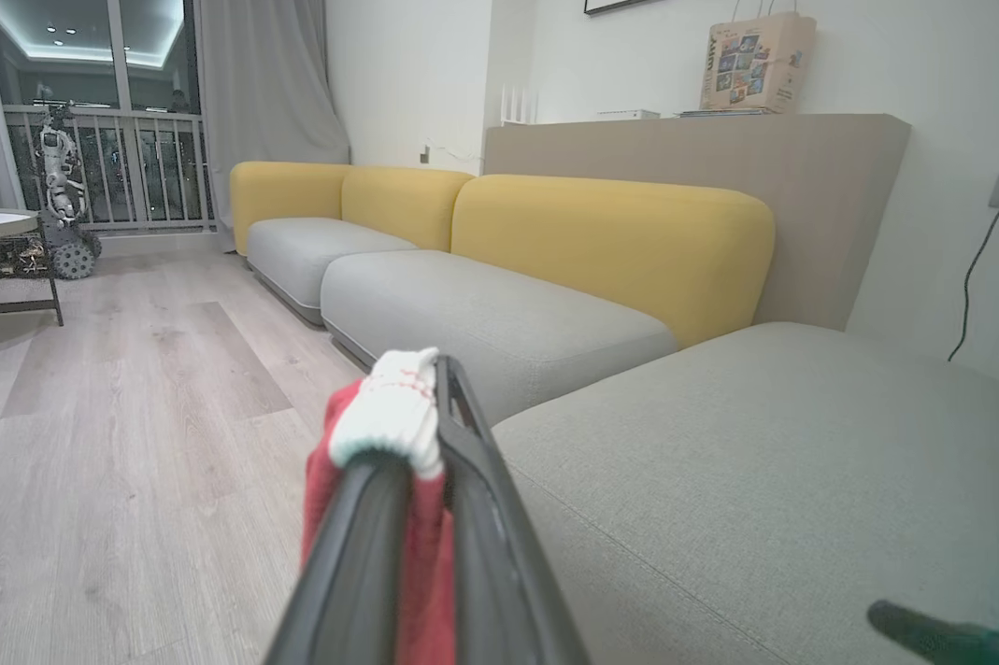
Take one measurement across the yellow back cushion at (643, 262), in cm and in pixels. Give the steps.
Actual span ≈ 115.3 cm
Opposite edges: (451, 246), (765, 273)
Span in the image = √((765 − 451)² + (273 − 246)²) = 315 px
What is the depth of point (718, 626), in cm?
39.0
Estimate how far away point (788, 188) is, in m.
1.196
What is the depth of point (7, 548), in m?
0.789
